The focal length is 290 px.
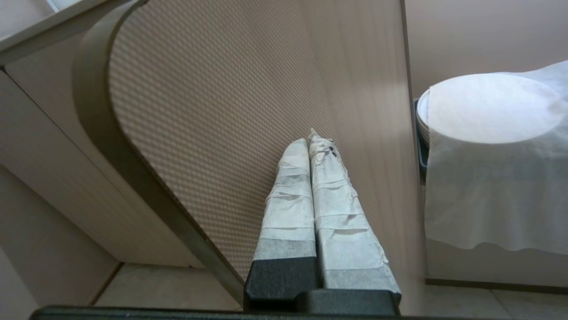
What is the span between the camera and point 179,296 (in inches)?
43.42

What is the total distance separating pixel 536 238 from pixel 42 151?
1268 millimetres

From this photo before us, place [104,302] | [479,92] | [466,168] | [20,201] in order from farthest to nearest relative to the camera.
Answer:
[104,302]
[20,201]
[479,92]
[466,168]

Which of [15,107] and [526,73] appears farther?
[15,107]

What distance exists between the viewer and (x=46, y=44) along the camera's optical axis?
56.1 cm

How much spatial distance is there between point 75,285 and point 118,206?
0.533 m

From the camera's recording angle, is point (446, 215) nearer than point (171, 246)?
Yes

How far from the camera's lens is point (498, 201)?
1.806 feet

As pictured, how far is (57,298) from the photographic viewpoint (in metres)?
1.106

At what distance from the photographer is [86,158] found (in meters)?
0.791

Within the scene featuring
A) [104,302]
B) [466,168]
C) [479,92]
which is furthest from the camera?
[104,302]

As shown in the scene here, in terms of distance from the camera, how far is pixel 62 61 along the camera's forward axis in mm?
574

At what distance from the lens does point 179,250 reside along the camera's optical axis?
1.039 metres

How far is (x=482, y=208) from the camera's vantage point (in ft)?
1.875

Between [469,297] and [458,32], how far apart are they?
69.3 cm

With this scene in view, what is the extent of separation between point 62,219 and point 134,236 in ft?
1.150

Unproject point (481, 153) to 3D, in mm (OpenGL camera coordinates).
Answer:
(357, 16, -515)

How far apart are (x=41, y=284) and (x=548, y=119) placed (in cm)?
158.8

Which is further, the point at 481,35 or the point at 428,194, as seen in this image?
the point at 481,35

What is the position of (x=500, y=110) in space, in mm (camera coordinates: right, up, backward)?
(419, 101, -548)

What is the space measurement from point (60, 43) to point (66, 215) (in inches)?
32.91

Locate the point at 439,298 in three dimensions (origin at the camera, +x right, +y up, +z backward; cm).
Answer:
(43.2, -38.0, -79.0)

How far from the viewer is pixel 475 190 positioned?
552mm
